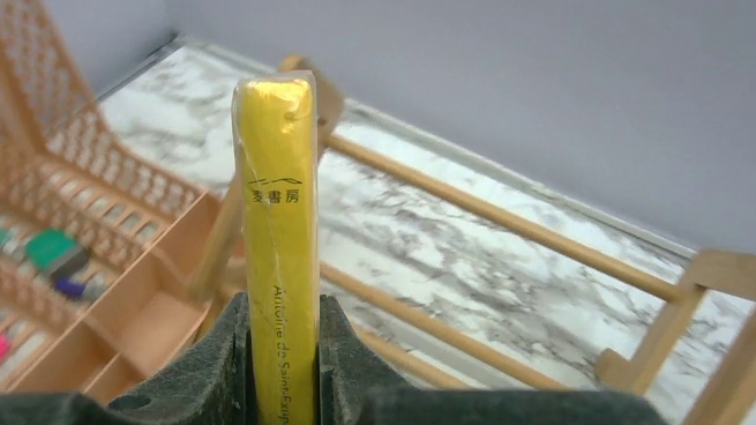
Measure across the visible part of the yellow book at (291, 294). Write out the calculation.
True size: about 1.3 cm
Endpoints: (249, 296), (317, 293)
Size in the image = sqrt((317 - 249)^2 + (296 - 293)^2) = 68 px
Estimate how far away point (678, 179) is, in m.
0.573
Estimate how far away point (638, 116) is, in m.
0.549
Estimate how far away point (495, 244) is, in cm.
58.7
